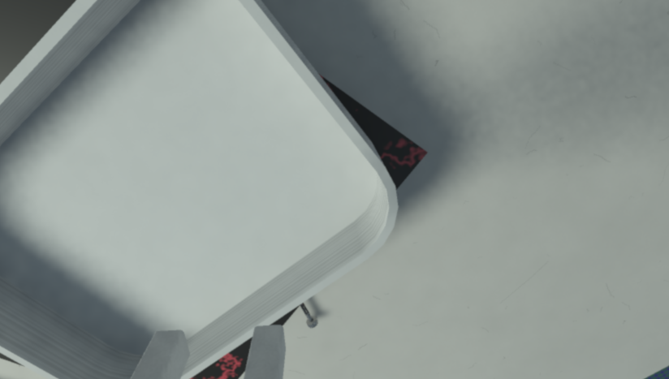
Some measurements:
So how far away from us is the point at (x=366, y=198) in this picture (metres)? ~0.196 m.
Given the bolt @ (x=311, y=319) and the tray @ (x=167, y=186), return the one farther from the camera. The bolt.
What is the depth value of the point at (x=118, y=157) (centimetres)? ~17.8 cm.
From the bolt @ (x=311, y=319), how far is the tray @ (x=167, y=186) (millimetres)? ~117 mm.
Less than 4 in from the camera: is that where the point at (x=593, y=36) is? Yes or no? No.
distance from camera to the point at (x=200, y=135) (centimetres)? ~17.6 cm.
